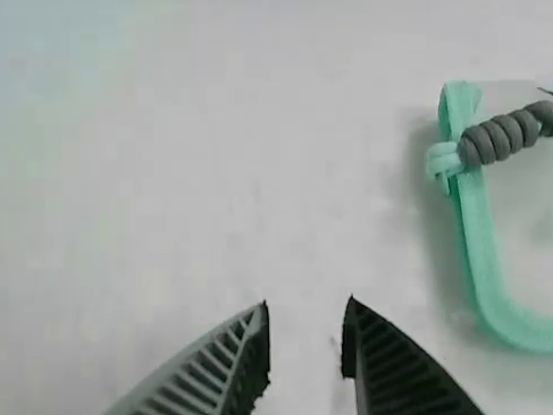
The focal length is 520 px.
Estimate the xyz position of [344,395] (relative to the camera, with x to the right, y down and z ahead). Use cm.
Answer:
(2.5, 6.9, 18.8)

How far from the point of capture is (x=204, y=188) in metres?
0.236

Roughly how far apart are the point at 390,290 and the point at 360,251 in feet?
0.066

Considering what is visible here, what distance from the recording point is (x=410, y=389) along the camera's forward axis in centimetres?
9.7

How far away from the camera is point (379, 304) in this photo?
20.3cm

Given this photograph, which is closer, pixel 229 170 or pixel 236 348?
pixel 236 348

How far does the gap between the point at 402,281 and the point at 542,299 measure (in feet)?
0.174

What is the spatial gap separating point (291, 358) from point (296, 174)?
82 mm

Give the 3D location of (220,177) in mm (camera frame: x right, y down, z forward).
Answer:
(-26, -14, 238)

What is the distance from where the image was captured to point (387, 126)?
24.2 cm

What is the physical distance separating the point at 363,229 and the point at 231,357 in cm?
12.1

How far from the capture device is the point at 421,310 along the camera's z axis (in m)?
0.201

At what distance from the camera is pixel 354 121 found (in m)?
0.244

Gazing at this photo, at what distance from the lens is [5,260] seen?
8.99 inches

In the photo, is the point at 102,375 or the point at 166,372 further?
the point at 102,375

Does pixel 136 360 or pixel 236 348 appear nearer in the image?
pixel 236 348

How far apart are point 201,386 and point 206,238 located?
0.128m

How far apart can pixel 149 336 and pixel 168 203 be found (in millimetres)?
60

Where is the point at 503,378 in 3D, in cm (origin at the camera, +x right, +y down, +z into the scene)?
(8.3, 6.2, 18.7)

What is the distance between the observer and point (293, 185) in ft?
0.752

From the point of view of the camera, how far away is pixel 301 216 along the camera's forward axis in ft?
0.726
